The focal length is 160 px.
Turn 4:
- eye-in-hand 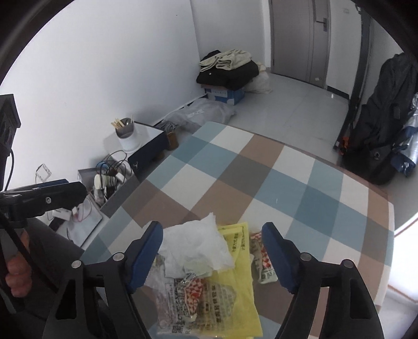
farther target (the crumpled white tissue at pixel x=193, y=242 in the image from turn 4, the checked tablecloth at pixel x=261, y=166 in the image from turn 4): the checked tablecloth
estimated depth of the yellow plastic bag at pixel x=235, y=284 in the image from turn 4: 12 centimeters
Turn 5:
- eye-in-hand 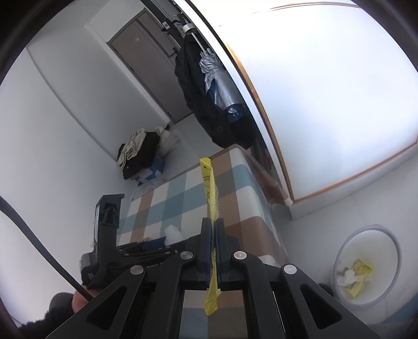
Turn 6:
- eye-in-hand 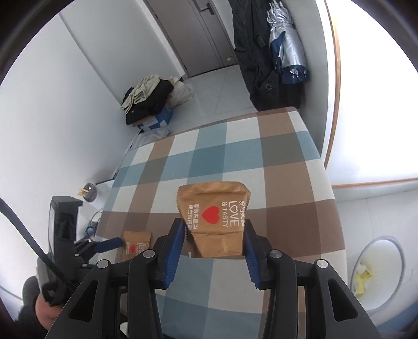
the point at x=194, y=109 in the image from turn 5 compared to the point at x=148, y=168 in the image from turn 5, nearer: the point at x=194, y=109 in the image from turn 5
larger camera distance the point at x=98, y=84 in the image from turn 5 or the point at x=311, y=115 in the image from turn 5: the point at x=98, y=84 in the image from turn 5
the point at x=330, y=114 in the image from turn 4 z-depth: 112 centimeters
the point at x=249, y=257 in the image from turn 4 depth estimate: 14 centimeters
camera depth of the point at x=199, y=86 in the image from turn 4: 119 centimeters
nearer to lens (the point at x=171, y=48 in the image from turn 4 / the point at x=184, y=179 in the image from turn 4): the point at x=184, y=179 in the image from turn 4
